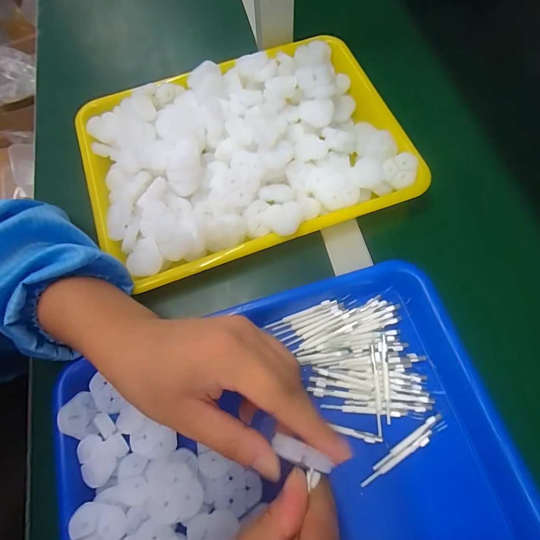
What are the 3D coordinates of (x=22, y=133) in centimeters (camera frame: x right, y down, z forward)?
(-52.7, -29.2, 72.0)

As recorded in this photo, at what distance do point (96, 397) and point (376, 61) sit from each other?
35.96 inches

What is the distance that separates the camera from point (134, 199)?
33.8cm

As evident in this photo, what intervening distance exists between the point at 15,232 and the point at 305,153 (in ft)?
0.887

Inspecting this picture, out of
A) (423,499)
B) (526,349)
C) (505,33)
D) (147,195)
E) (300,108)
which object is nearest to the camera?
(423,499)

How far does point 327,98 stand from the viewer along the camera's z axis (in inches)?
14.24

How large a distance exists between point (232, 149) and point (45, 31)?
37.6 centimetres

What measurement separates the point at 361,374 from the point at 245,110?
0.928 ft

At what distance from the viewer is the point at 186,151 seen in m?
0.330

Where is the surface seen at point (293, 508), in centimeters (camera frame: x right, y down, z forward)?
(1.2, 12.8, 18.2)

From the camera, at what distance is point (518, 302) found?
1.075 m

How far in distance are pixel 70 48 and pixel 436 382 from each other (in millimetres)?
625

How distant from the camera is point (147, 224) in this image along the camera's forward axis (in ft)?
1.053

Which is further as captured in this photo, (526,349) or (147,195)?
(526,349)

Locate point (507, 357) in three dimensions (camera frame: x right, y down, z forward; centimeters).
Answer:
(73.7, 27.3, 105.1)

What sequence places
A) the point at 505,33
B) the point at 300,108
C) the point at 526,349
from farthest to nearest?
the point at 526,349
the point at 505,33
the point at 300,108

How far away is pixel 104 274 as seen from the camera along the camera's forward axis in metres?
0.278

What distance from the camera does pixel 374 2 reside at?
74.1cm

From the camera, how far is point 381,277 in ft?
1.013

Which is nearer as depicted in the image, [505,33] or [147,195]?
[147,195]

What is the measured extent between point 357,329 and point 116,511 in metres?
0.230

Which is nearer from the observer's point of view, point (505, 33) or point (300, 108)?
point (300, 108)

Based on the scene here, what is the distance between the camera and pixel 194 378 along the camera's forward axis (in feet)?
0.639
